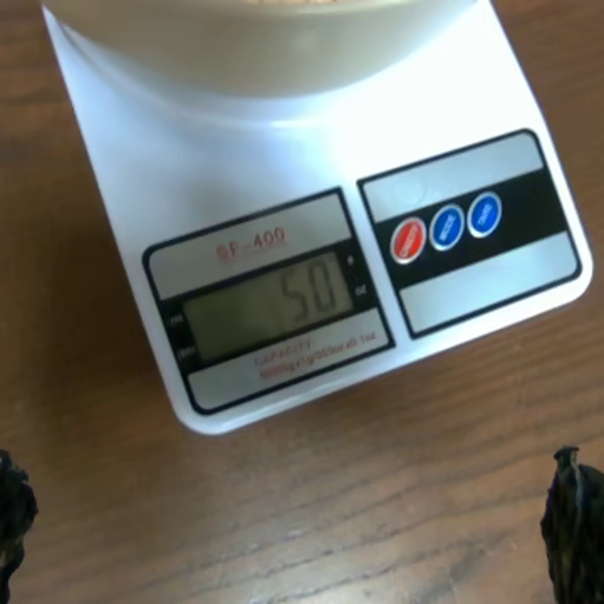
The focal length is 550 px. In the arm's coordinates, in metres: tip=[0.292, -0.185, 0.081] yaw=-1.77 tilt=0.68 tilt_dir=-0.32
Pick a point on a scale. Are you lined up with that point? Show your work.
Scale: pixel (346, 220)
Where the gripper would land if lowered straight down: (261, 460)
Error right in the image ≈ 0.024 m
Error up in the image ≈ 0.076 m
Image right, in the arm's axes = (cos(yaw), sin(yaw)) = (cos(-1.77), sin(-1.77)) = (-0.198, -0.980)
Image up, in the arm's axes = (-sin(yaw), cos(yaw)) = (0.980, -0.198)
Move = error right × image right + error up × image up = 0.024 × (-0.198, -0.980) + 0.076 × (0.980, -0.198) = (0.070, -0.039) m
Goal = tip + move = (0.292, -0.185) + (0.070, -0.039) = (0.362, -0.224) m
Length of the move = √(0.070² + (-0.039)²) = 0.080 m
Lined up (within 0.02 m)? 0.080 ≥ 0.02, so no
